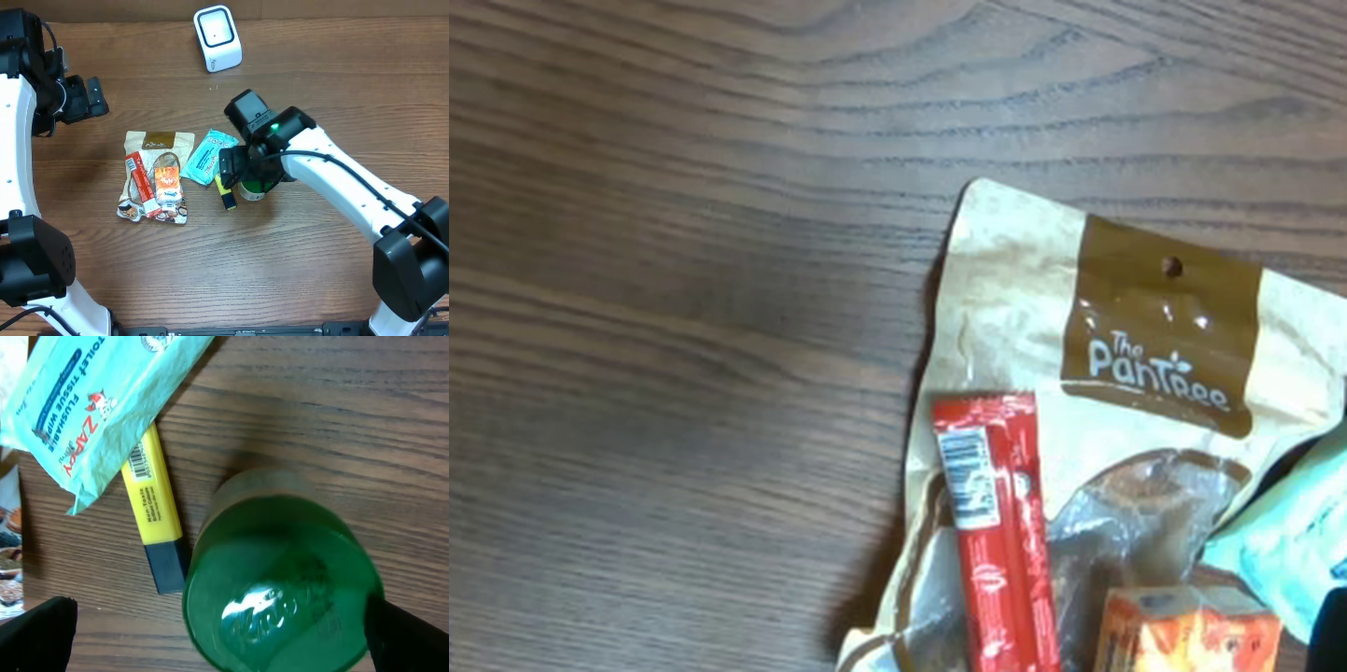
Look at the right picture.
[request] Distance of the surface at 1310,461 from camera < 50 centimetres?
[reply] yes
[request] Length of the straight line joining the surface at 807,431 and the pouch at 1160,359?
[reply] 12.2 centimetres
[request] What's the distance to the surface at 1076,484 from the camera position?
[reply] 27.9 centimetres
[request] Where along the depth axis is the pouch at 1160,359, counting from the camera?
[reply] 27.3 centimetres
[request] Any idea how far the surface at 997,417 is from the surface at 1143,19?
[reply] 13.9 centimetres
